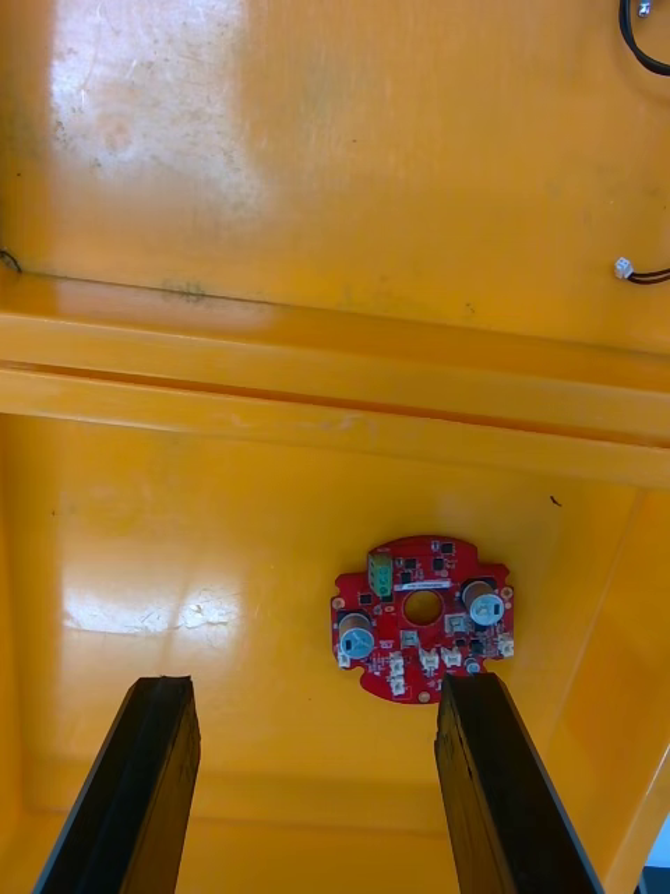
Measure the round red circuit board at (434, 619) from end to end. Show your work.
Real size: about 9.2 cm
Opposite edges: (331, 619), (512, 619)
Size in pixels = 512 - 331 = 181 px
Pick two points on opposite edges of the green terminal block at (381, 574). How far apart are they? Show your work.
Real size: about 2.1 cm
Opposite edges: (381, 553), (381, 597)
Size in pixels = 597 - 553 = 44 px
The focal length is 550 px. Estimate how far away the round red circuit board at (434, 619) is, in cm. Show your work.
Distance = focal length * real size / size in pixels = 550 * 9.2 / 181 = 28.0 cm
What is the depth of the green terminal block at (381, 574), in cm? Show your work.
Distance = focal length * real size / size in pixels = 550 * 2.1 / 44 = 26.2 cm
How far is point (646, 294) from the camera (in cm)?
23.0
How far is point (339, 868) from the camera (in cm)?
32.2
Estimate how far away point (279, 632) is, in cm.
28.4
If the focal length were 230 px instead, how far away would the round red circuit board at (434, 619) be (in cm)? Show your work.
Distance = focal length * real size / size in pixels = 230 * 9.2 / 181 = 11.7 cm
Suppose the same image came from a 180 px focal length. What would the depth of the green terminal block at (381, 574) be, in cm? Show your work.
Distance = focal length * real size / size in pixels = 180 * 2.1 / 44 = 8.6 cm
